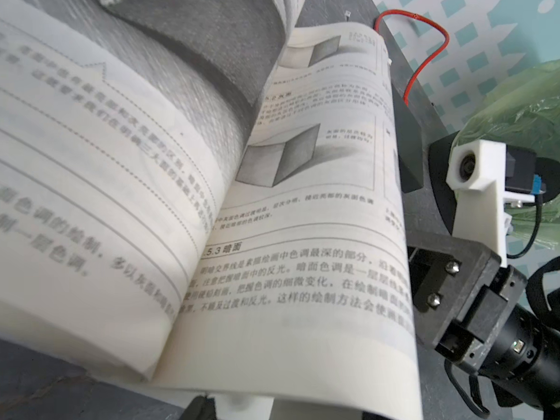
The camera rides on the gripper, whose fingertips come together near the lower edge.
Operator: Can you see if the page at x=27, y=186 is left of the fingertips?
Robot: yes
Operator: What advance is still needed to bring the fingertips level with the page at x=27, y=186 in inches?
Robot: approximately 0.7 inches
